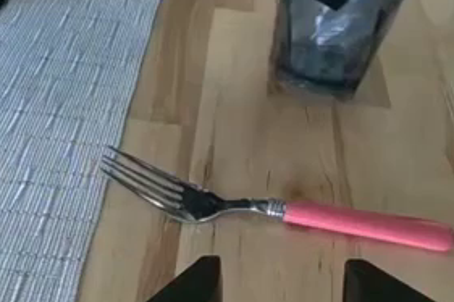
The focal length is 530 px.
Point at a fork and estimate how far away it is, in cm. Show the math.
Pixel: (181, 199)
Edge pixels: (106, 175), (436, 251)
Size in pixels = √((436 − 106)² + (251 − 175)²) = 339 px
Physical size ≈ 18.8 cm
Depth = focal length × physical size ÷ size in pixels = 530 × 18.8 ÷ 339 = 29.4 cm
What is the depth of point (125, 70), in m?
0.359
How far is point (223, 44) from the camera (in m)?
0.393
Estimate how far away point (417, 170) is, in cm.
33.0
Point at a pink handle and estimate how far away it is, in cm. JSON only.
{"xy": [411, 231], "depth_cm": 28.4}
